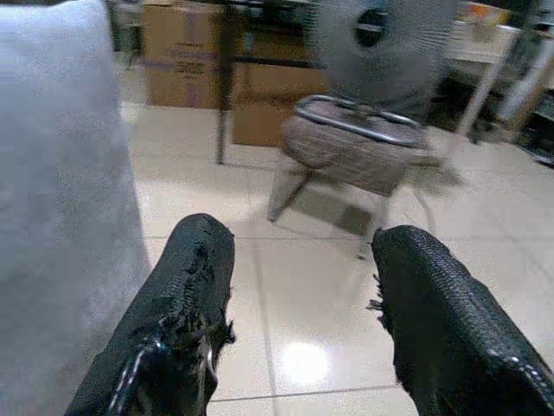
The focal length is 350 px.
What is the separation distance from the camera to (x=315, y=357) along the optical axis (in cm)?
93.1

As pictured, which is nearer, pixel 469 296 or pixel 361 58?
pixel 469 296

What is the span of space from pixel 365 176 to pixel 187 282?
99.8cm

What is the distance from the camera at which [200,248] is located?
76 millimetres

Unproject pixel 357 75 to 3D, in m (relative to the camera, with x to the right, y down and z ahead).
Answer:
(0.244, -0.383, 1.046)

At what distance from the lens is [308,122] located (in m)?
1.085

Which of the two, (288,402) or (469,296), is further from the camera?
(288,402)

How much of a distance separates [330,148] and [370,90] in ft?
0.745

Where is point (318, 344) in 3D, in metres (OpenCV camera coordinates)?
(0.115, 0.380, 0.959)

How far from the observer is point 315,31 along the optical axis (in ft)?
3.492

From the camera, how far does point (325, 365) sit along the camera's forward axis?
3.010 feet

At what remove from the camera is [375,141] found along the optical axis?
1030 millimetres

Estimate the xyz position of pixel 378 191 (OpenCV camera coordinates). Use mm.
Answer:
(301, -37, 1033)

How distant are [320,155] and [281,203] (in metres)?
0.411

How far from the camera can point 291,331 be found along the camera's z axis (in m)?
0.979

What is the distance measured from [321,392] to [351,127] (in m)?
0.727

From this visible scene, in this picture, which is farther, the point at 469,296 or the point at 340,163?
the point at 340,163

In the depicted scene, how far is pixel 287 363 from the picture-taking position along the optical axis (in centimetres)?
91.1

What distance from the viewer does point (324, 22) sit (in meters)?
1.022

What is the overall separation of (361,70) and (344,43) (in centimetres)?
8.9

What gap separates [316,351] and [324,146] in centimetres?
57.2
